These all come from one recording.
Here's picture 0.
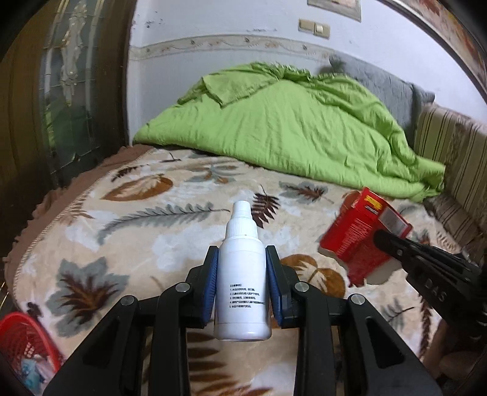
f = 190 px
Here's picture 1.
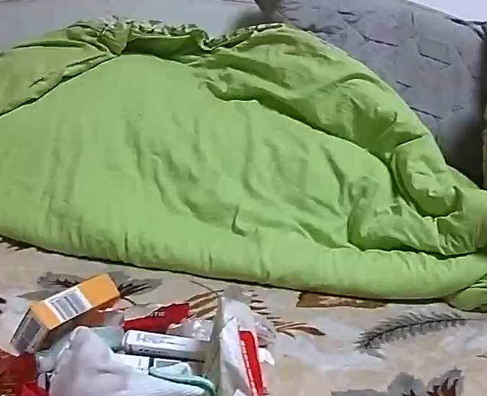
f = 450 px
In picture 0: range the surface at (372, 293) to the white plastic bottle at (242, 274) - 255 mm.
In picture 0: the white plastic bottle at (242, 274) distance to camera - 98 mm.
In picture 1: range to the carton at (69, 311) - 319 mm.
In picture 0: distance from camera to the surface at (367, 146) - 605 mm.
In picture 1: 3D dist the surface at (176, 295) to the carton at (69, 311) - 217 mm.
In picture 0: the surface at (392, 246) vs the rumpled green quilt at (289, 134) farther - The rumpled green quilt at (289, 134).
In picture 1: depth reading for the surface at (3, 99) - 703 mm.
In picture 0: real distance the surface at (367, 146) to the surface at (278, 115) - 385 mm.
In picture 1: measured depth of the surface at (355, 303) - 586 mm.
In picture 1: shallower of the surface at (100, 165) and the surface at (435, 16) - The surface at (100, 165).
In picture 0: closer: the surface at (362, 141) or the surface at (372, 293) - The surface at (372, 293).
